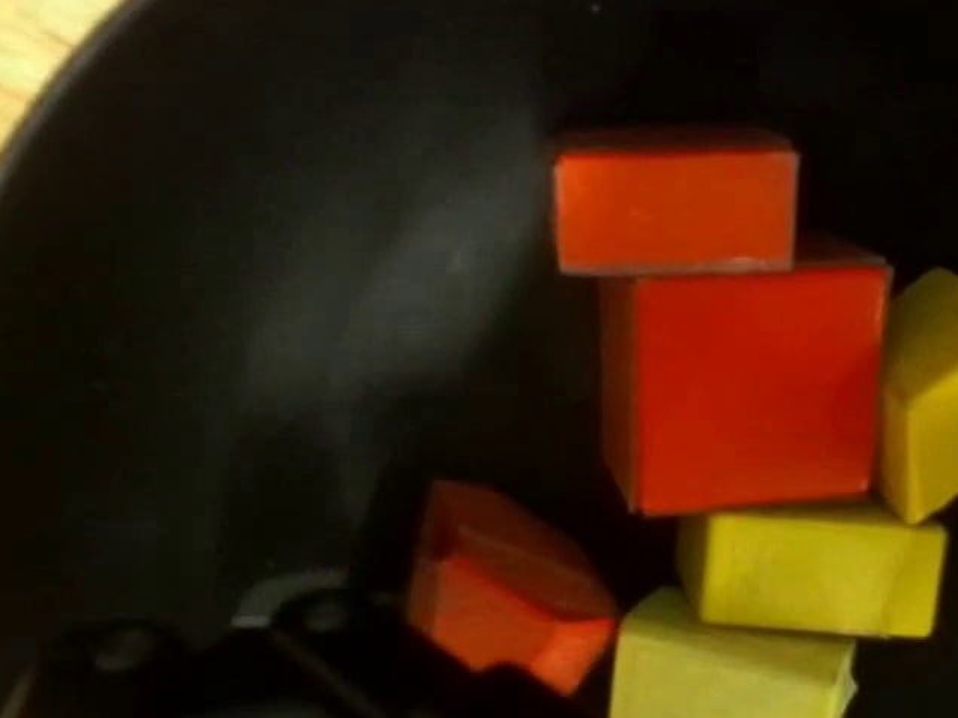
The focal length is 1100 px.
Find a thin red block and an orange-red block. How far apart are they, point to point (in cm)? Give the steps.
Thin red block: pixel (677, 212), depth ≈ 14.6 cm
Orange-red block: pixel (512, 604), depth ≈ 15.9 cm
Offset across the image ≈ 5.9 cm
Depth offset = 15.9 - 14.6 = 1.3 cm
Straight-line distance = √(offset across the image² + depth offset²) = √(5.9² + 1.3²) = 6.0 cm
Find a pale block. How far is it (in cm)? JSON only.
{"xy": [731, 681], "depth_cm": 16.5}
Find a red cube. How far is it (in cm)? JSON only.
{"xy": [761, 392], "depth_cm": 15.5}
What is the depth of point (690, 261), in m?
0.15
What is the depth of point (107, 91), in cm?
11.5
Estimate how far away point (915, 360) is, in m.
0.16
